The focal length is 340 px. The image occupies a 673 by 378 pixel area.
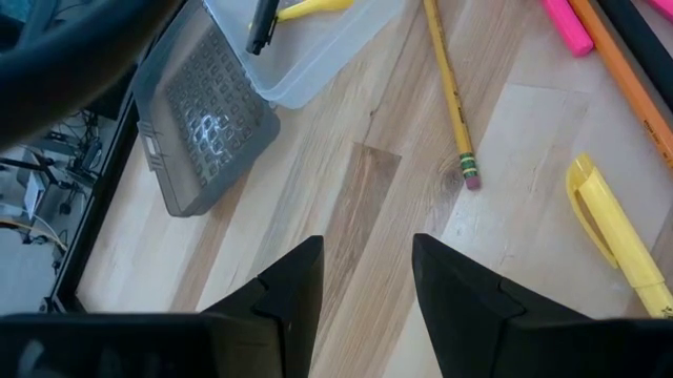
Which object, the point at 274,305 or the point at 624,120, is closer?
the point at 274,305

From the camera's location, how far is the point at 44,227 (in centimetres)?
265.5

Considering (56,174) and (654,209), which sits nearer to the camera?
(654,209)

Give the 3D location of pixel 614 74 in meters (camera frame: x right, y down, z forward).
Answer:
(0.137, -0.059, 0.167)

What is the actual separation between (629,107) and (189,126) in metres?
0.361

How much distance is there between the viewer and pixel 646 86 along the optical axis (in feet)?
0.527

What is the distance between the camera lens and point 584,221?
159 millimetres

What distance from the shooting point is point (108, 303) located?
0.383m

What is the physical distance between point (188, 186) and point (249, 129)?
0.084 m

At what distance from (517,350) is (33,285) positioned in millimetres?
3573

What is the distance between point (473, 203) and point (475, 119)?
5.1cm

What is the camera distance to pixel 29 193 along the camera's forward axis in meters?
2.767

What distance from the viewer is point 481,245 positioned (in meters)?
0.187

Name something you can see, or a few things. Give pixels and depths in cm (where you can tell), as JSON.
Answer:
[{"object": "yellow pencil", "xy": [448, 97], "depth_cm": 21.0}, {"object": "box", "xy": [305, 53]}, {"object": "yellow pen", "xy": [617, 240], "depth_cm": 14.8}, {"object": "grey lid", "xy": [200, 110], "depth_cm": 35.7}]

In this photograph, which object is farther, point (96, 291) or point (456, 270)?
point (96, 291)

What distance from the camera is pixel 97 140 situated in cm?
258.9

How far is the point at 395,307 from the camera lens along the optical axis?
0.206m

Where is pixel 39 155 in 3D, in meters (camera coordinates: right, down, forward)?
(-2.508, -0.309, 2.822)
